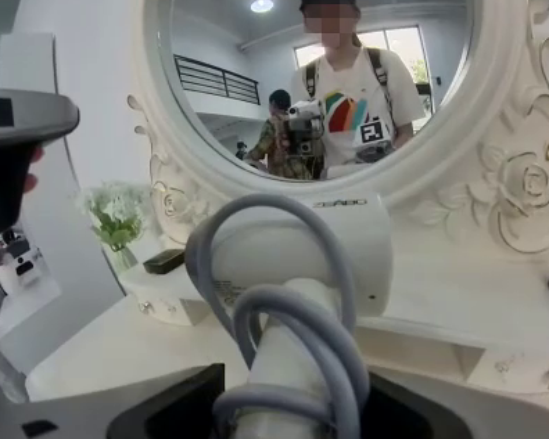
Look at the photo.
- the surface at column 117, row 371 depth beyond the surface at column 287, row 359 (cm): 15
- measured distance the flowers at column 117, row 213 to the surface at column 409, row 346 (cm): 53
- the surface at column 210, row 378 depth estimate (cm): 7
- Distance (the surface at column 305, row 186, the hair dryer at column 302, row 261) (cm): 17
